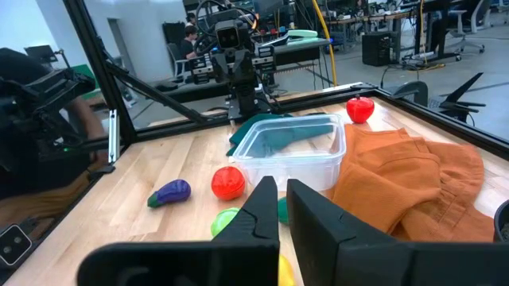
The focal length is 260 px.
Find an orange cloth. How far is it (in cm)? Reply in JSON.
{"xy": [412, 211], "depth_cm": 26.0}
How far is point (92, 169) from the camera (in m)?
0.643
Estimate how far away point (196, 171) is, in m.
0.528
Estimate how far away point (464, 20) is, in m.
3.991
